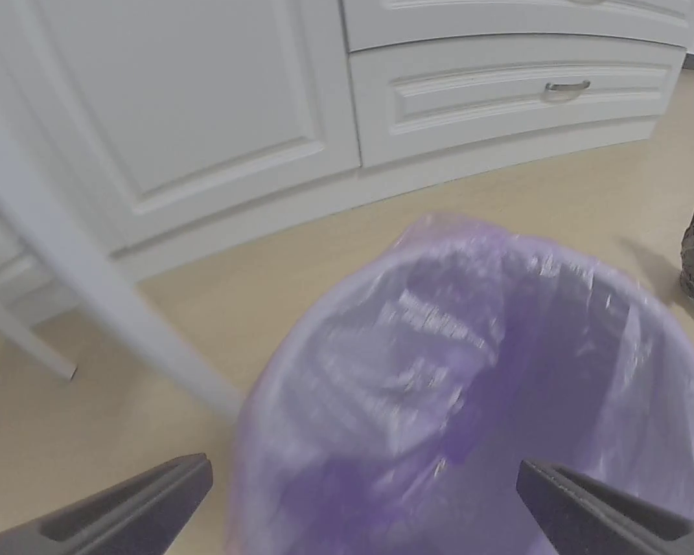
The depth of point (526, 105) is 51.2 centimetres.
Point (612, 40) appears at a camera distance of 42.6 centimetres.
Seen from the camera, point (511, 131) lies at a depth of 54.6 centimetres.
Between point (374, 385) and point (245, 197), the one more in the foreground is point (374, 385).
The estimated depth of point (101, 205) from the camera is 42.9 centimetres.
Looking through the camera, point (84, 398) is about 42.5 centimetres away.
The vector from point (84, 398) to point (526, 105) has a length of 87.9 centimetres.
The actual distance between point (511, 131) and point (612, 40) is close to 27.0 centimetres.
